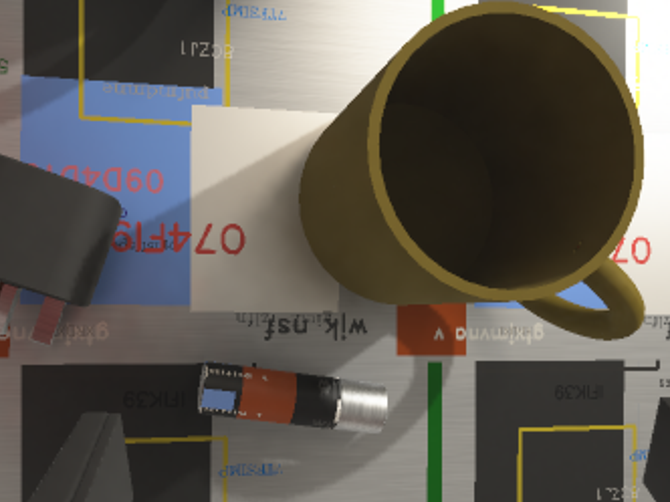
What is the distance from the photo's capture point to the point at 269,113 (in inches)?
10.77

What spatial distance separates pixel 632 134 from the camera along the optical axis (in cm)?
20.6

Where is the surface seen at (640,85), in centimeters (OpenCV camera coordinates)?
(12.3, -6.6, 31.1)

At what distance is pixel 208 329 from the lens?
26.2 centimetres

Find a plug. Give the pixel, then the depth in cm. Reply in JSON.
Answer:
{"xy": [29, 240], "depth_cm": 21.3}

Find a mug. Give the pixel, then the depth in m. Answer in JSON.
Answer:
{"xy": [485, 172], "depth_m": 0.288}

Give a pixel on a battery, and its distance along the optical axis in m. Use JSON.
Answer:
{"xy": [291, 398], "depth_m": 0.248}

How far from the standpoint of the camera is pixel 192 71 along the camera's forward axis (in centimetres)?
26.8

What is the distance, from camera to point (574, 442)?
0.959 feet

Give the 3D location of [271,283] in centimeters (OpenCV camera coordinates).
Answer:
(-2.3, 1.2, 26.8)

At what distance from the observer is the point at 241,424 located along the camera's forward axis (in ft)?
0.858

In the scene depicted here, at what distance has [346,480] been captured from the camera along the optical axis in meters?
0.269

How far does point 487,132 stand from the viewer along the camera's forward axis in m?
0.274
